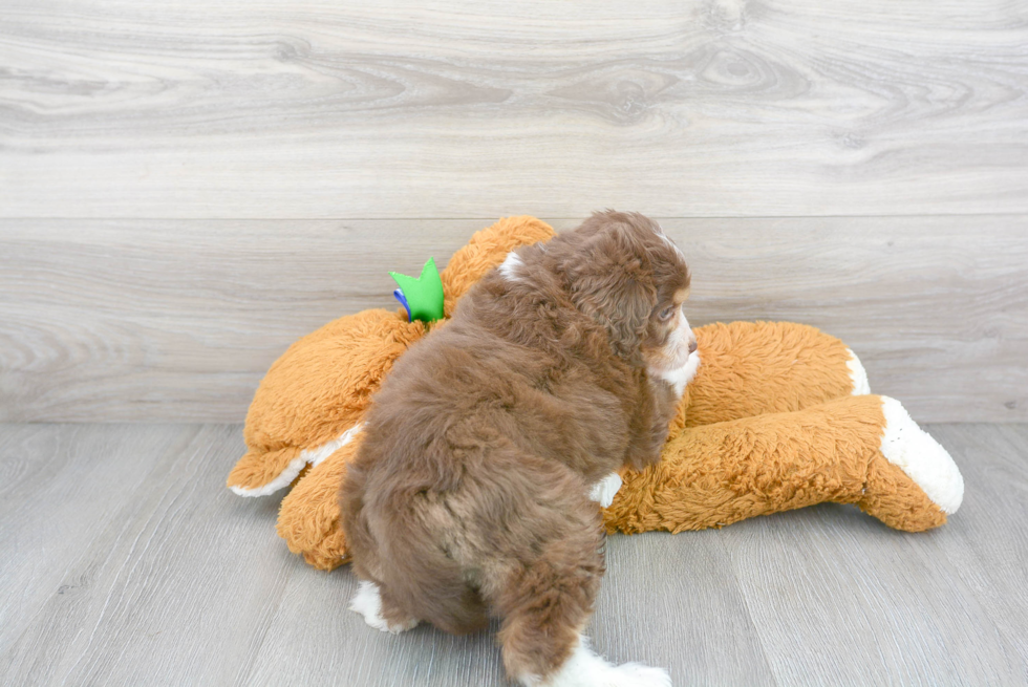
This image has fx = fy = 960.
Q1. Check if the spot at pixel (x=387, y=108) is closer to camera than the spot at pixel (x=580, y=283).
A1. Nope

Q2. Give the depth of the plush teddy bear @ (x=710, y=453) relative to the camera.
A2. 29 in

Q3. How far back from the lens is the spot at pixel (x=659, y=476)?
A3. 29 in

Q4. What distance is the spot at pixel (x=538, y=518) from the camera at?
A4. 23 in

Q5. Could you work out the distance between the spot at pixel (x=580, y=283) and the plush teddy bear @ (x=710, y=453)?
A5. 7 in

Q6. If you measured straight from the spot at pixel (x=659, y=476) to the spot at pixel (x=538, y=518) with a ruler, what would you get?
A6. 7 in

